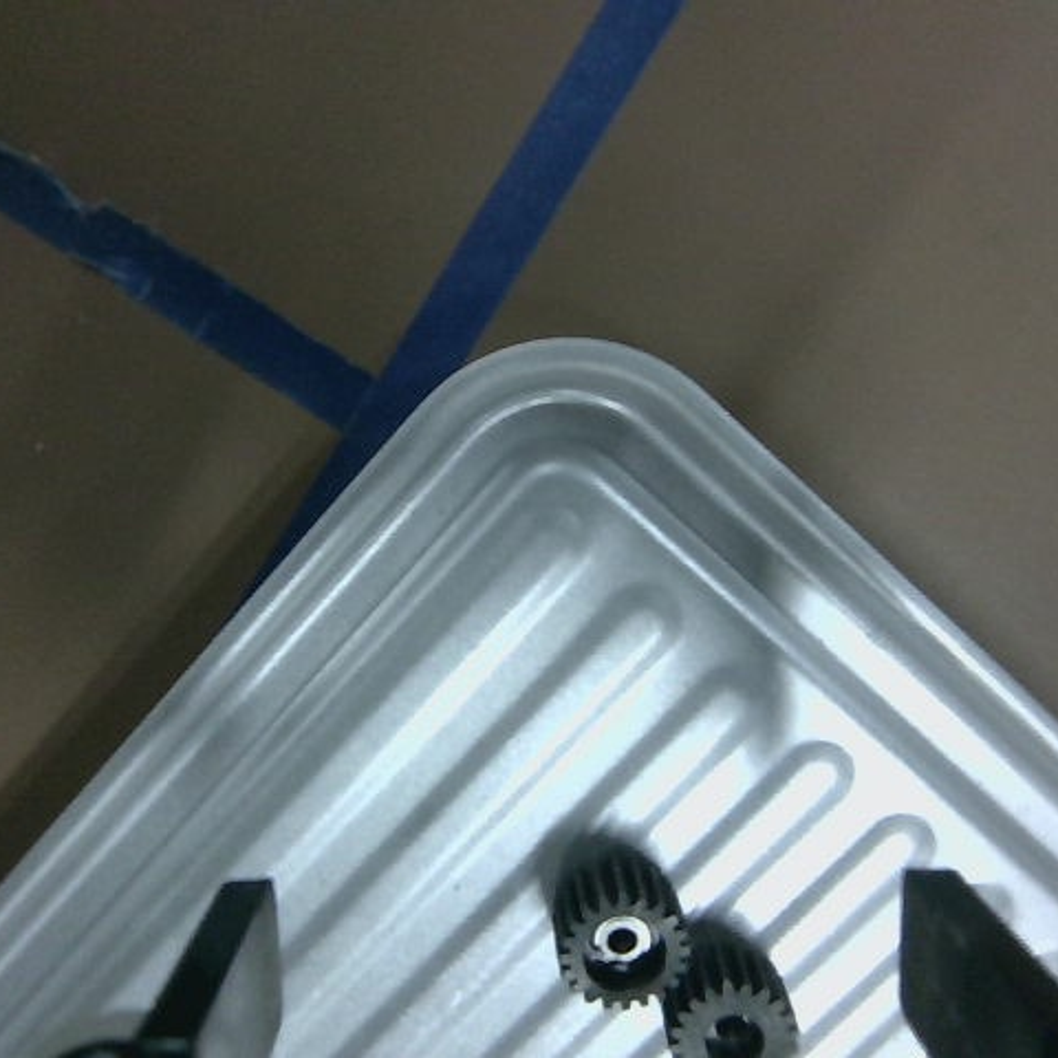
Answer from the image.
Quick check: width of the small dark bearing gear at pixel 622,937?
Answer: The small dark bearing gear at pixel 622,937 measures 2.0 centimetres across.
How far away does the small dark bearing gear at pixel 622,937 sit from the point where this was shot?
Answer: In camera coordinates, the small dark bearing gear at pixel 622,937 has a depth of 16.9 centimetres.
